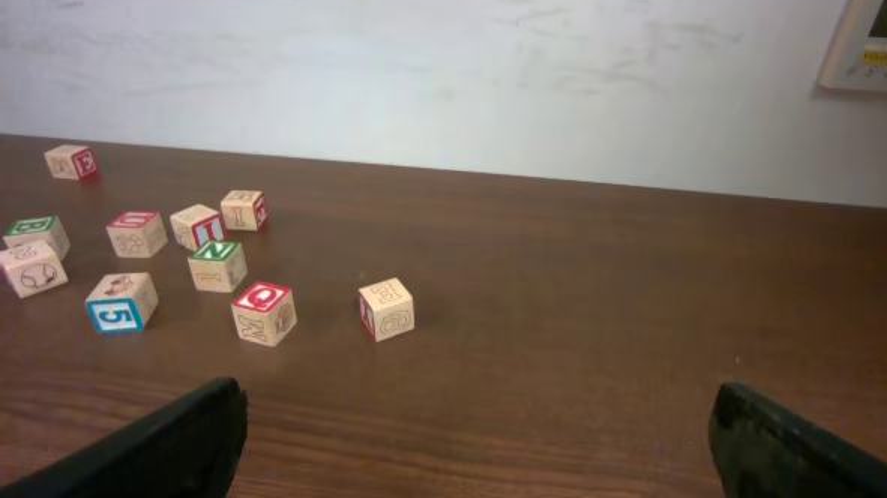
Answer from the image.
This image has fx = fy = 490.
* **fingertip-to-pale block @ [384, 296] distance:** 10.4 inches.
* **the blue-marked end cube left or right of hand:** Left.
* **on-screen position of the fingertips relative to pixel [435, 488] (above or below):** Above.
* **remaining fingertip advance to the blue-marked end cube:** 8.2 inches.
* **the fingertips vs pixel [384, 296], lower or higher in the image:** Lower.
